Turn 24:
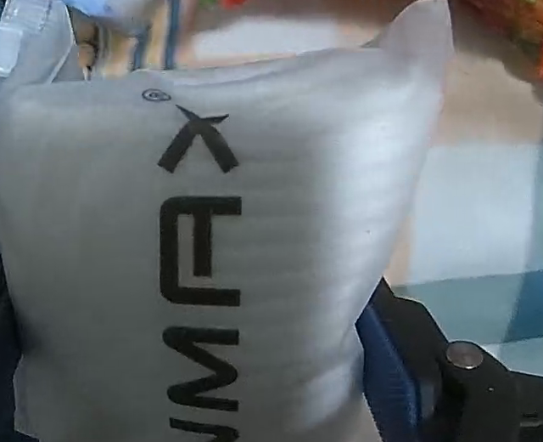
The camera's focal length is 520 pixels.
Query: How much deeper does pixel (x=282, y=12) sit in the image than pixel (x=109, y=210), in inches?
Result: Roughly 2.4 inches.
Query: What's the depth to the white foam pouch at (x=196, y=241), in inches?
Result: Maybe 3.4 inches.
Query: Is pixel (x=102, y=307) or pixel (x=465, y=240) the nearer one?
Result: The closer one is pixel (x=102, y=307).
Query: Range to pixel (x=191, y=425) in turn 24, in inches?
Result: Around 3.9 inches.
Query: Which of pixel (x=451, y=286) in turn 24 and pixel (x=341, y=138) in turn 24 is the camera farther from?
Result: Pixel (x=451, y=286) in turn 24, by depth.
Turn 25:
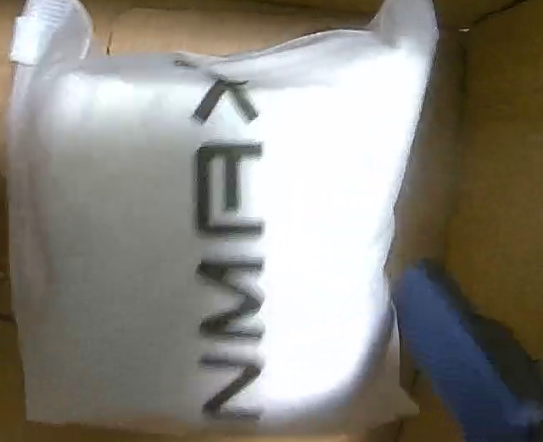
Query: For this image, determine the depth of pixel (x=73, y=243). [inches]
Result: I'd estimate 4.2 inches.
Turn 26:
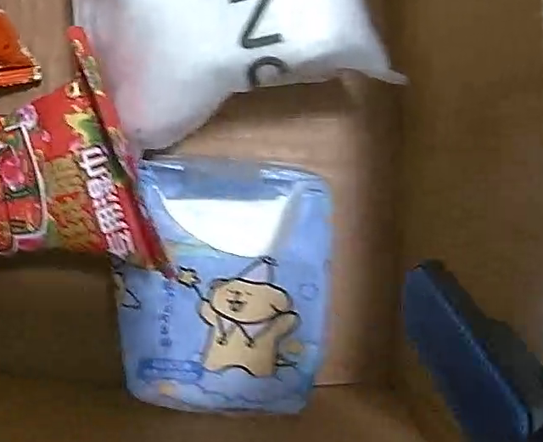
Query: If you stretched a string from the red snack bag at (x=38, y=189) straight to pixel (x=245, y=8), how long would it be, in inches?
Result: Roughly 3.5 inches.
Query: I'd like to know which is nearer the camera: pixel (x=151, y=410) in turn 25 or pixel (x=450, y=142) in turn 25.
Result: That's pixel (x=151, y=410) in turn 25.
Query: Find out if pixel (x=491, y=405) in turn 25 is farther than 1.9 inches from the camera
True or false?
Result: True.
